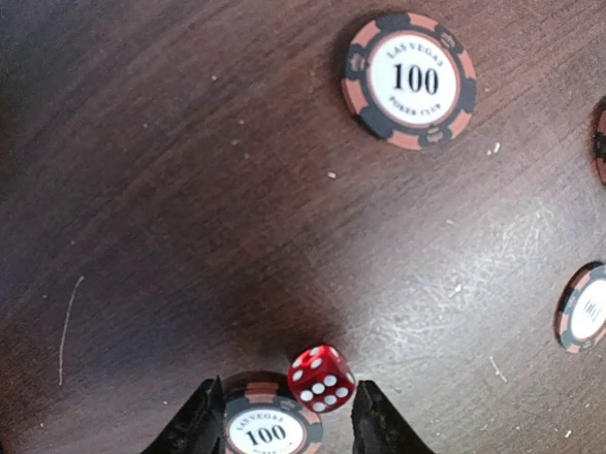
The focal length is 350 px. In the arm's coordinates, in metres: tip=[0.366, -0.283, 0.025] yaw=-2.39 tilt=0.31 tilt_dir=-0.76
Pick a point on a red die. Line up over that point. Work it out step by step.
Red die: pixel (320, 378)
Going straight down, the gripper lands at: (288, 393)
Gap right in the picture ≈ 0.009 m
Gap up in the picture ≈ 0.007 m
Picture right, in the arm's axes = (cos(yaw), sin(yaw)) = (cos(-2.39), sin(-2.39)) = (-0.731, -0.683)
Picture up, in the arm's axes = (-sin(yaw), cos(yaw)) = (0.683, -0.731)
Move = gap right × picture right + gap up × picture up = 0.009 × (-0.731, -0.683) + 0.007 × (0.683, -0.731) = (-0.002, -0.011) m
Goal = tip + move = (0.366, -0.283) + (-0.002, -0.011) = (0.364, -0.294) m
Distance to move = √((-0.002)² + (-0.011)²) = 0.011 m
Lined up before moving (within 0.02 m)? 0.011 < 0.02, so yes
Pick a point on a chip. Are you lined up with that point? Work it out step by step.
Chip: pixel (410, 83)
Going straight down, the gripper lands at: (288, 393)
Gap right in the picture ≈ 0.033 m
Gap up in the picture ≈ 0.091 m
Picture right, in the arm's axes = (cos(yaw), sin(yaw)) = (cos(-2.39), sin(-2.39)) = (-0.731, -0.683)
Picture up, in the arm's axes = (-sin(yaw), cos(yaw)) = (0.683, -0.731)
Move = gap right × picture right + gap up × picture up = 0.033 × (-0.731, -0.683) + 0.091 × (0.683, -0.731) = (0.038, -0.089) m
Goal = tip + move = (0.366, -0.283) + (0.038, -0.089) = (0.404, -0.372) m
Distance to move = √(0.038² + (-0.089)²) = 0.097 m
Lined up (within 0.02 m)? 0.097 ≥ 0.02, so no
